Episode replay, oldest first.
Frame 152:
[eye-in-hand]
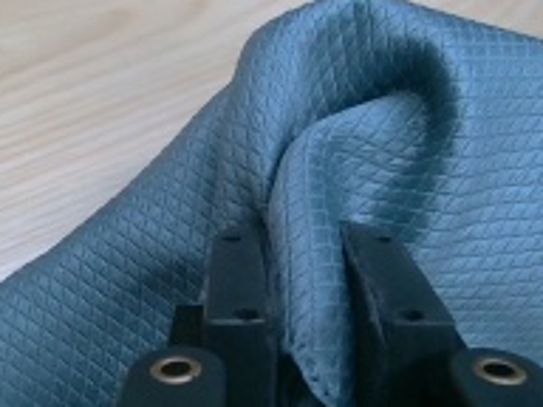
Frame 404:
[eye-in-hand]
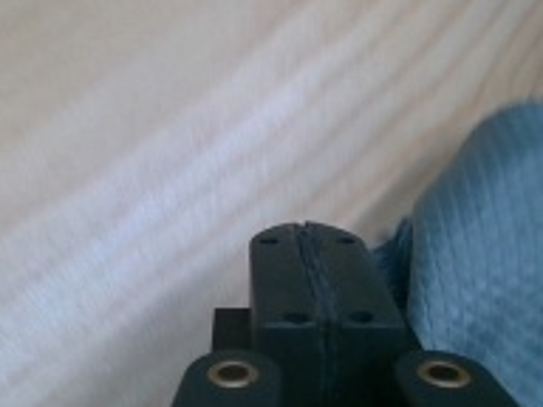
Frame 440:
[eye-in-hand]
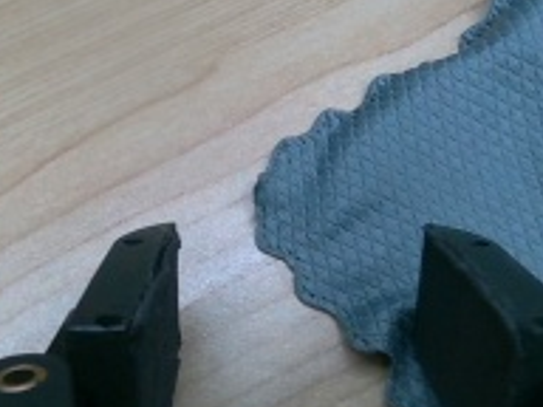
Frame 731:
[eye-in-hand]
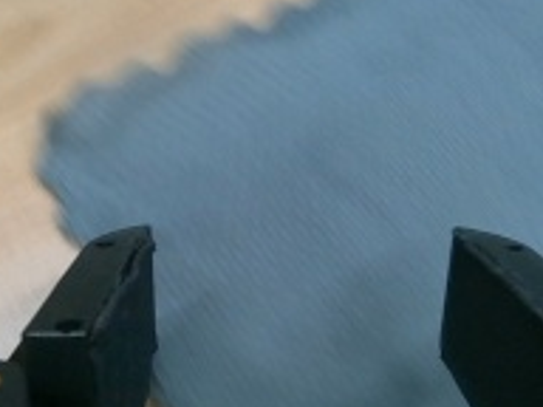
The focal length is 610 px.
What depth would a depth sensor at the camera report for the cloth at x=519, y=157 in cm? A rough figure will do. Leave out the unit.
14
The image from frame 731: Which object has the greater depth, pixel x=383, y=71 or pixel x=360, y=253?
pixel x=383, y=71
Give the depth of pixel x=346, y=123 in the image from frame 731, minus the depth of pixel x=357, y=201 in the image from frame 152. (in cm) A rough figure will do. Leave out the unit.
4
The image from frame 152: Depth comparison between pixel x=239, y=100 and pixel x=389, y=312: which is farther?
pixel x=239, y=100
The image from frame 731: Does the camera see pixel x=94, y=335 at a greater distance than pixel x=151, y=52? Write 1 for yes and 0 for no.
0
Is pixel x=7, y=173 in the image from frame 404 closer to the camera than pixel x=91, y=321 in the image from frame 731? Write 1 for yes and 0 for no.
0
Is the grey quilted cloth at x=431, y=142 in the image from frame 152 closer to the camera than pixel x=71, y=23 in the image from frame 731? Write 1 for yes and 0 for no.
1
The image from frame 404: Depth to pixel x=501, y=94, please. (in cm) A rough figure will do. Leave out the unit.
16
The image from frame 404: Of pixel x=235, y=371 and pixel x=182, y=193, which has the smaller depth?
pixel x=235, y=371
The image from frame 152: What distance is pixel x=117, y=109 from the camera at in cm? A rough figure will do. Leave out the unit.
18
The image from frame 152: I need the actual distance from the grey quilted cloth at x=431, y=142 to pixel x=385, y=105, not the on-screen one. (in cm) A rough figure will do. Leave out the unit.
1
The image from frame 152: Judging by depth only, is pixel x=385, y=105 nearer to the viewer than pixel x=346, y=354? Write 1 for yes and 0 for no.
0
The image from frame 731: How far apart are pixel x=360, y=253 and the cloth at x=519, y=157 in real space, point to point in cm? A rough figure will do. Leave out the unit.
5
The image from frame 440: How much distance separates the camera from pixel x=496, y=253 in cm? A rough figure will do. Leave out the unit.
8
